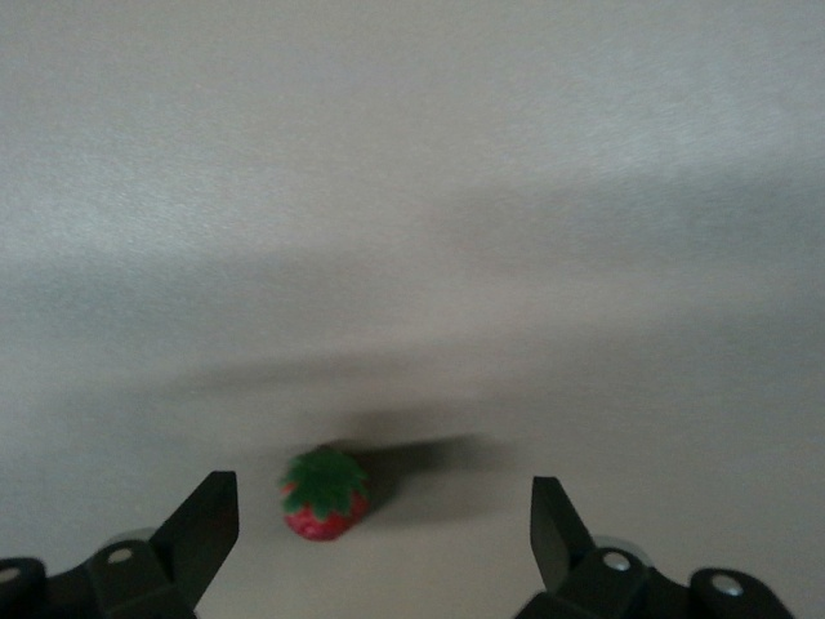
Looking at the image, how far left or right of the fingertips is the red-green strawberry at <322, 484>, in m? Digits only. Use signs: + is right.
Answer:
-0.023
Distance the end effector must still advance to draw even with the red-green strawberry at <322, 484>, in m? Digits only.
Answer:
0.011
